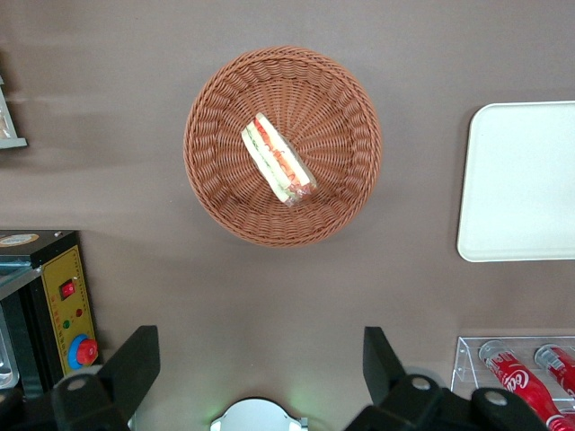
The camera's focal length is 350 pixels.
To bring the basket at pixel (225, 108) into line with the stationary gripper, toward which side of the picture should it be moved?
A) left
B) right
B)
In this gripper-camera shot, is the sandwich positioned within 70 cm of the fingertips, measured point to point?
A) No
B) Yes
B)
